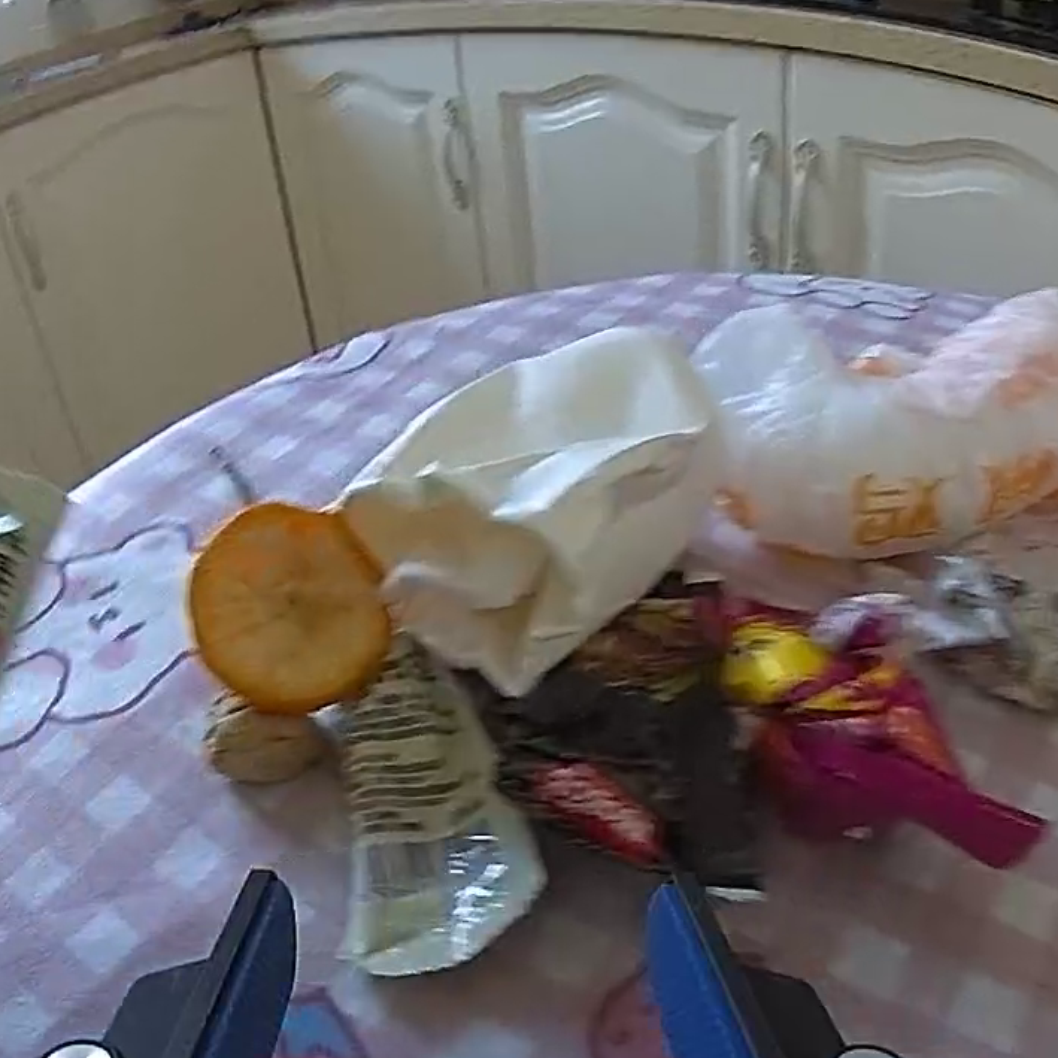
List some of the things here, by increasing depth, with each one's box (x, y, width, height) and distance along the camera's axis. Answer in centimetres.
white plastic bag: [342, 327, 377, 368], 15.3 cm
black plastic wrapper: [463, 575, 297, 320], 16.4 cm
orange half: [188, 501, 203, 214], 17.7 cm
walnut: [203, 691, 128, 92], 18.0 cm

